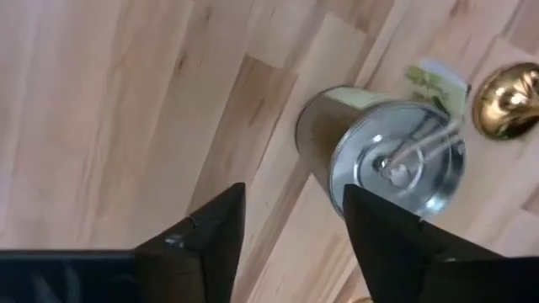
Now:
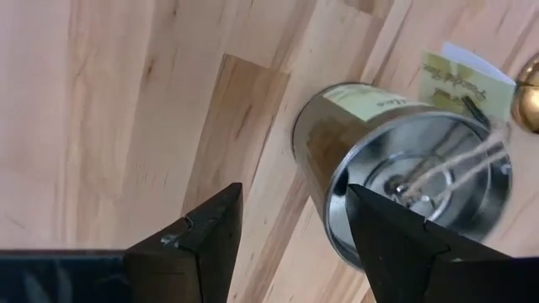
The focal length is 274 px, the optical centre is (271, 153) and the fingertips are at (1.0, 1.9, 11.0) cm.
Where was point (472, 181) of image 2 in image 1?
[438, 158]
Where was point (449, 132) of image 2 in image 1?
[422, 122]
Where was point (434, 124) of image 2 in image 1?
[411, 114]
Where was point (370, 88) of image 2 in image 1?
[363, 90]
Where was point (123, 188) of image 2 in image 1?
[144, 167]
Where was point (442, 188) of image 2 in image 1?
[416, 161]
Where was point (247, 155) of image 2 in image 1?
[257, 141]
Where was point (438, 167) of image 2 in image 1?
[413, 146]
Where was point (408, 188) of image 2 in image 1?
[390, 162]
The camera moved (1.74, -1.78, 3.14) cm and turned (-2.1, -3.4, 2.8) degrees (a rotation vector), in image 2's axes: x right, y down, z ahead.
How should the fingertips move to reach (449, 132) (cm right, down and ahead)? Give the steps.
Same point in image 1: (422, 122)
Lens distortion: small
With the camera's turn undone = (422, 122) rotated by (2.1, 3.4, -2.8) degrees = (443, 102)
Disparity in y = 102 - 132 = -30 px
Pixels from centre = 102 - 153 = -51 px
Depth = (focal length · move down - pixels from centre · move ahead) / disparity = (274 · (-1.78) - (-51) · 3.14) / (-30) = (-487.72 - (-160.14)) / (-30) = -327.58 / (-30) = 10.9 cm
Right of the camera = (x - centre x) · depth / focal length = (449 - 271) · 10.9 / 274 = 7.1 cm
Down from the camera = (y - centre y) · depth / focal length = (132 - 153) · 10.9 / 274 = -0.8 cm
Offset = (right, down, depth) - fingertips = (7.1, -0.8, 10.9) - (1.0, 1.9, 11.0) = (6.1, -2.7, -0.1) cm
Is that point where the fingertips would close? no
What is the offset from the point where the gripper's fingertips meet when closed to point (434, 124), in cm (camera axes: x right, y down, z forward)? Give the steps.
Same point in image 1: (411, 114)
Lens distortion: small
With the camera's turn undone = (411, 114) rotated by (2.1, 3.4, -2.8) degrees = (431, 95)
Disparity in y = 95 - 124 = -29 px
Pixels from centre = 95 - 153 = -58 px
Depth = (focal length · move down - pixels from centre · move ahead) / disparity = (274 · (-1.78) - (-58) · 3.14) / (-29) = (-487.72 - (-182.12)) / (-29) = -305.6 / (-29) = 10.5 cm
Right of the camera = (x - centre x) · depth / focal length = (434 - 271) · 10.5 / 274 = 6.2 cm
Down from the camera = (y - centre y) · depth / focal length = (124 - 153) · 10.5 / 274 = -1.1 cm
Offset = (right, down, depth) - fingertips = (6.2, -1.1, 10.5) - (1.0, 1.9, 11.0) = (5.2, -3.0, -0.5) cm
Is that point where the fingertips would close? no
